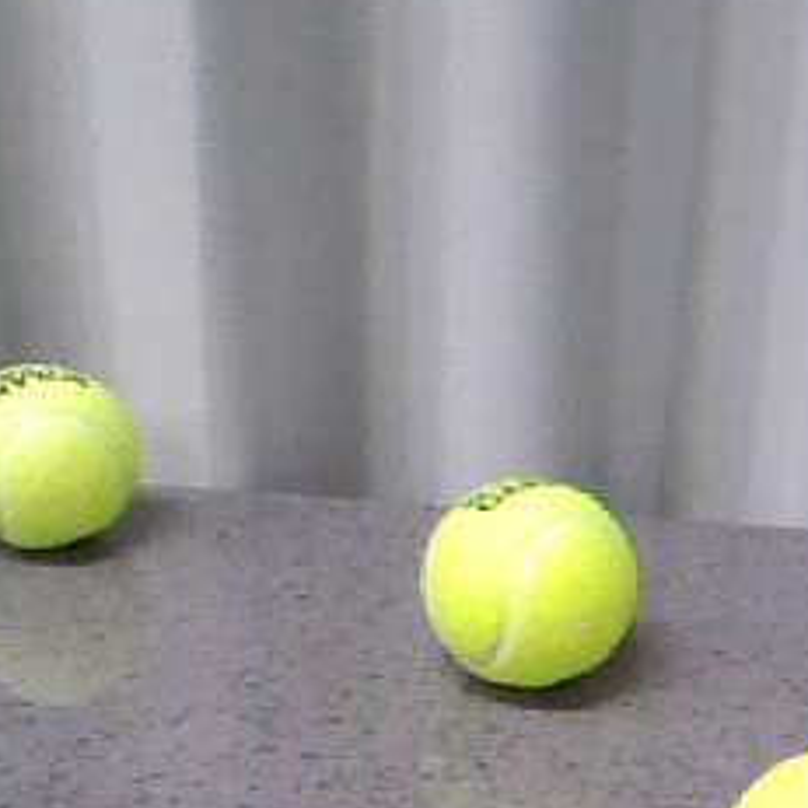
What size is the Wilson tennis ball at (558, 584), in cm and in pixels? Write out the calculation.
Actual span ≈ 6.8 cm
Opposite edges: (421, 584), (638, 584)
Span in the image = 638 - 421 = 217 px
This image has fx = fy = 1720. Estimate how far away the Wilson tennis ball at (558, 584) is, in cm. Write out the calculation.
Distance = focal length · actual span / span in the image = 1720 · 6.8 / 217 = 53.9 cm
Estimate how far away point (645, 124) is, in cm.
65.6
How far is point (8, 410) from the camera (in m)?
0.607
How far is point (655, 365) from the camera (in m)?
0.701
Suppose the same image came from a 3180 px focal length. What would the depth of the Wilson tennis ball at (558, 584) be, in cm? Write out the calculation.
Distance = focal length · actual span / span in the image = 3180 · 6.8 / 217 = 99.6 cm
